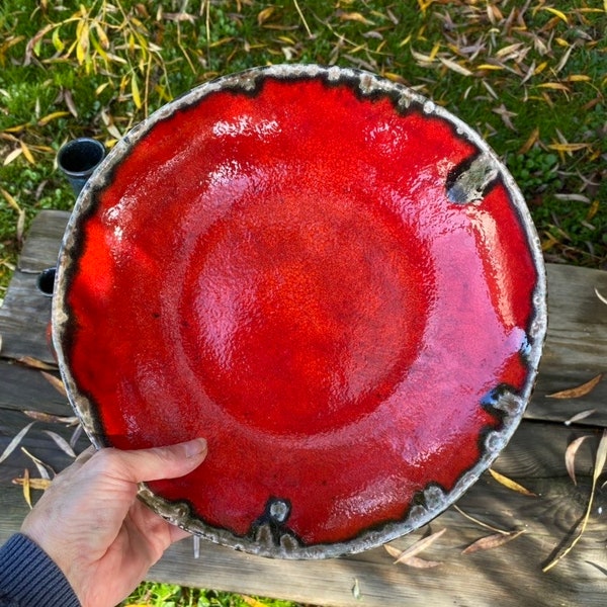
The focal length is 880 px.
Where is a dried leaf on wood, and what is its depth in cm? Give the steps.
Pixel: (414, 547)
Edges: (392, 555), (446, 529)
Apparent span = sqrt((446 - 392)^2 + (555 - 529)^2) = 60 px
Physical span ≈ 5.0 cm
Distance = focal length * physical span / apparent span = 880 * 5.0 / 60 = 73.3 cm
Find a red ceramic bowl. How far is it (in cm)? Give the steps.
Pixel: (305, 309)
Edges: (126, 139), (479, 474)
Apparent span = sqrt((479 - 126)^2 + (474 - 139)^2) = 487 px
Physical span ≈ 36.2 cm
Distance = focal length * physical span / apparent span = 880 * 36.2 / 487 = 65.4 cm
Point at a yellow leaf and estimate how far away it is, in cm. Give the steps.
Pixel: (492, 541)
Edges: (461, 551), (524, 531)
Apparent span = sqrt((524 - 461)^2 + (551 - 531)^2) = 66 px
Physical span ≈ 5.4 cm
Distance = focal length * physical span / apparent span = 880 * 5.4 / 66 = 72.0 cm
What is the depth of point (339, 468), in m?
0.659
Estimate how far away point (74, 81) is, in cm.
92.8
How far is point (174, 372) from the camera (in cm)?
66.7
